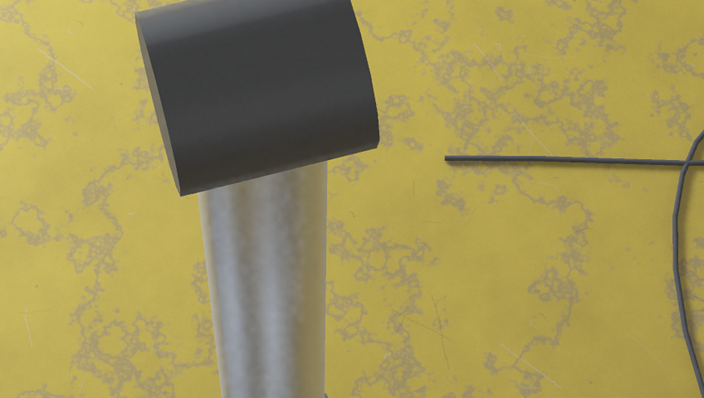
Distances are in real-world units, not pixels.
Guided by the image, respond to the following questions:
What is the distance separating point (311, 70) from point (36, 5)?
0.805 m

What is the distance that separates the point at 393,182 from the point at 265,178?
26.88 inches

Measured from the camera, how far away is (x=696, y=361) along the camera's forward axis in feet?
5.041

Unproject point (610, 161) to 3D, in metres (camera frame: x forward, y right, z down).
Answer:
(1.589, 0.160, -0.023)

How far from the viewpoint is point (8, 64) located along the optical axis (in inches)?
63.74

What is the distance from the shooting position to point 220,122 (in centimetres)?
85.6

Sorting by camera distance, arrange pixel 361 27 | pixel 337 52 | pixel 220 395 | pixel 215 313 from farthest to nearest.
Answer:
pixel 361 27 → pixel 220 395 → pixel 215 313 → pixel 337 52

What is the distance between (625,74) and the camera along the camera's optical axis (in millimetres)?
1617

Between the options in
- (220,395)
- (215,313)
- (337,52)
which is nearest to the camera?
(337,52)

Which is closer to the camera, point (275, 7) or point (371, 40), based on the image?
point (275, 7)

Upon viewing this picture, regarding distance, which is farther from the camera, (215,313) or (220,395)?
(220,395)

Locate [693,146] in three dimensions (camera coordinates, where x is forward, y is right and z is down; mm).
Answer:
(1593, 212, -33)

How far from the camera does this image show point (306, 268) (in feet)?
3.337

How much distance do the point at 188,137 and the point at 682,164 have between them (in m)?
0.777

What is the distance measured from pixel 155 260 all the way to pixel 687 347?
0.327 m

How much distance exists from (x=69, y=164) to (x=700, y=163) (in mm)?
391

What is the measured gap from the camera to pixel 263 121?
85.9 centimetres

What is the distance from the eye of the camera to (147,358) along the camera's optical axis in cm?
154.0

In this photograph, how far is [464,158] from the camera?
5.216ft

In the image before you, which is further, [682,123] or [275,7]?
[682,123]

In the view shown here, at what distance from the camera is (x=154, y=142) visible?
1.597 metres

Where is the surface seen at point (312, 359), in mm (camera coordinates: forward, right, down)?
(1137, -17, 71)

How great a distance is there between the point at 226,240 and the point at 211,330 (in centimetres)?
57.4
